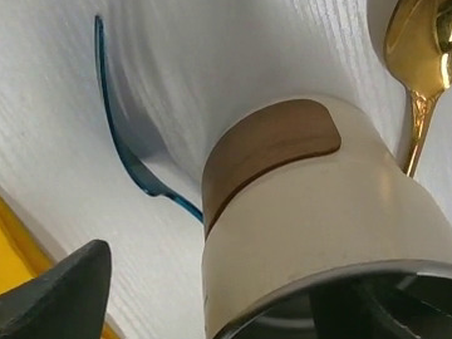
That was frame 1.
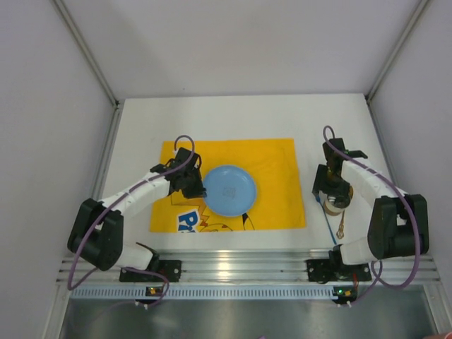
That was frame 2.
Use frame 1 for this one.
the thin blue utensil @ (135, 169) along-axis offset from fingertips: 3.3cm
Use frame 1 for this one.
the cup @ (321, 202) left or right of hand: right
